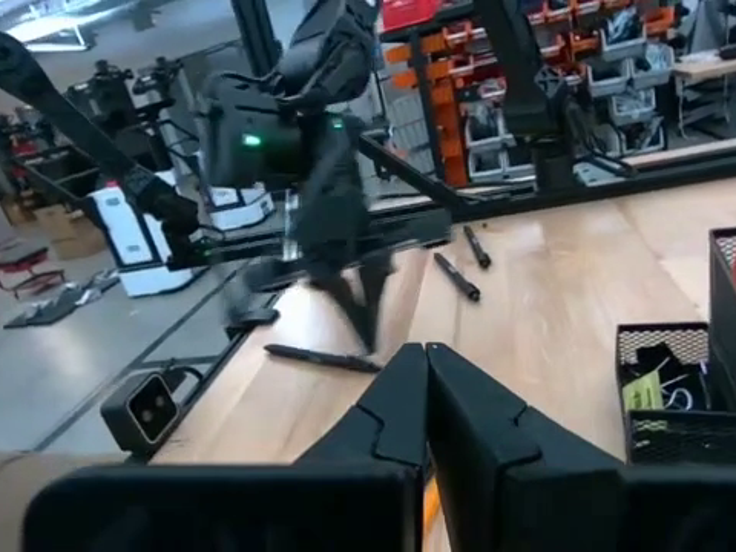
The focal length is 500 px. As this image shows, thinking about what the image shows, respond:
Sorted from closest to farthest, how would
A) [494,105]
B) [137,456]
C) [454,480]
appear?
[454,480], [137,456], [494,105]

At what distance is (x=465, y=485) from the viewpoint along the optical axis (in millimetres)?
72

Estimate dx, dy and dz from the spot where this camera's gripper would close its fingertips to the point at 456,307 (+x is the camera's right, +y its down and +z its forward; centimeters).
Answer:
(7.4, 1.2, 37.3)

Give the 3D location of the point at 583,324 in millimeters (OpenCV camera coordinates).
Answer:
(176, 39, 402)

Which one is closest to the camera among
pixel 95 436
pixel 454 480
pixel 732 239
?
pixel 454 480

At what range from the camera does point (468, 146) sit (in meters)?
2.307

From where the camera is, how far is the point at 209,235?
0.842 meters

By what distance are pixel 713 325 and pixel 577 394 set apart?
9.2 centimetres

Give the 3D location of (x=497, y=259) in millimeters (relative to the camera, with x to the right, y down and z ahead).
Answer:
(147, -18, 561)

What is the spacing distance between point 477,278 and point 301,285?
230mm

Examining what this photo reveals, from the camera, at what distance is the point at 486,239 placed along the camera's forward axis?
62.2 cm

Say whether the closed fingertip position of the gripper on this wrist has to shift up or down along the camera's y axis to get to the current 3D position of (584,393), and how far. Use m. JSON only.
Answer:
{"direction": "down", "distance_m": 0.060}

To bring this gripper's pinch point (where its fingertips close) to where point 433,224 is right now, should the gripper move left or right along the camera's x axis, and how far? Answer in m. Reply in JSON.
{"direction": "right", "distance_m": 0.040}

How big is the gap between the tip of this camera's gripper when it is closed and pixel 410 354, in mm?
13

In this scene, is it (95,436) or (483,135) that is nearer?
(95,436)

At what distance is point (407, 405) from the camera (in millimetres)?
74

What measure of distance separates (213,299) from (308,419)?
2768 millimetres

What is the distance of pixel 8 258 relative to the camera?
4.099m

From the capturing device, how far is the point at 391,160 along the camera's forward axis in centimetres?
69.7

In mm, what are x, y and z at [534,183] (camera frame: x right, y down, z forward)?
(237, -132, 700)

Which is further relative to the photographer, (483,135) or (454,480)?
(483,135)

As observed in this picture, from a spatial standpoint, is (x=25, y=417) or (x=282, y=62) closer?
(x=282, y=62)

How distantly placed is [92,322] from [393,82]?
2.377 metres

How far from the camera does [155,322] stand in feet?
9.472

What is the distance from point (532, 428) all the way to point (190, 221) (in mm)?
814

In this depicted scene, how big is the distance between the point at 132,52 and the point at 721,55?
13.446ft

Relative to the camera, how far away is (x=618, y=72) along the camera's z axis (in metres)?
1.947
